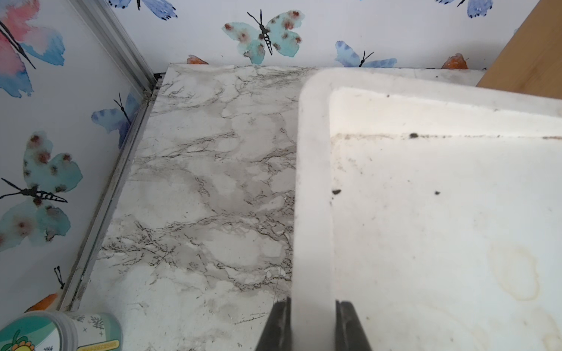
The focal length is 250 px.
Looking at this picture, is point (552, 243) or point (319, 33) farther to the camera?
point (319, 33)

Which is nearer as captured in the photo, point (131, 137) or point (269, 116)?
point (269, 116)

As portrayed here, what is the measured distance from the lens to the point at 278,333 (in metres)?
0.071

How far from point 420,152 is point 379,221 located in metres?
0.046

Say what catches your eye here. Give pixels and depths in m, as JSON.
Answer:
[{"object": "sunflower jar", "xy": [41, 350], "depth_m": 0.264}, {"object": "white cabinet", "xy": [312, 194], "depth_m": 0.091}]

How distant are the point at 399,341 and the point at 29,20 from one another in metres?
0.527

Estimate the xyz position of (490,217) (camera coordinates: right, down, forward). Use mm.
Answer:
(104, 20, 114)

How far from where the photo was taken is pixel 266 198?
39.7 cm

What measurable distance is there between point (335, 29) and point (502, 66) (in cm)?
28.3

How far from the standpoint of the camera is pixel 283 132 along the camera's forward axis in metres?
0.452

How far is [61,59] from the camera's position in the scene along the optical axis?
0.407 metres

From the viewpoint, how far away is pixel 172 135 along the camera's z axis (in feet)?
1.543

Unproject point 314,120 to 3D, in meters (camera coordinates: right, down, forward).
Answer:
(0.015, -0.022, 0.105)

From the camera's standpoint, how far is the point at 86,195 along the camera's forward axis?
1.502 feet

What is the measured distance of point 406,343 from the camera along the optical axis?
0.313ft

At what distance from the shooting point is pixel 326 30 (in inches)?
17.83

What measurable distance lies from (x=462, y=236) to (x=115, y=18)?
58.2 cm

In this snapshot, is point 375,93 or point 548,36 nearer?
point 375,93
